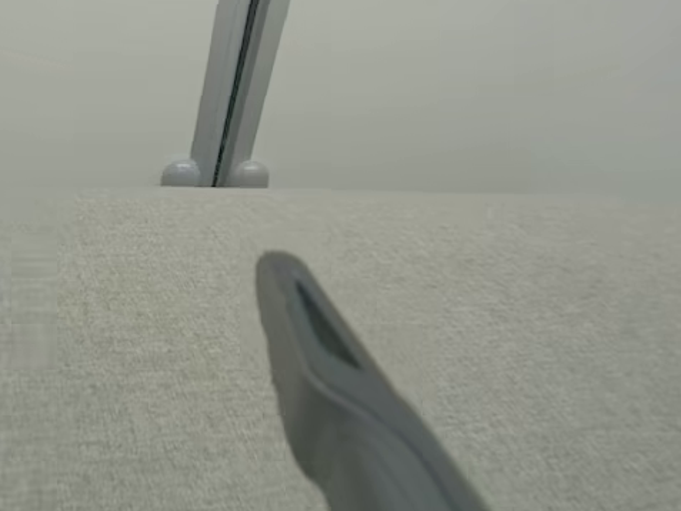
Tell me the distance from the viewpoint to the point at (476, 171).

825 mm.

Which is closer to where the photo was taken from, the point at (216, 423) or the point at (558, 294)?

The point at (216, 423).

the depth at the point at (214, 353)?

250 mm.

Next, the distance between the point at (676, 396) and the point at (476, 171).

540 mm.

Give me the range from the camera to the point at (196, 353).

247 mm.

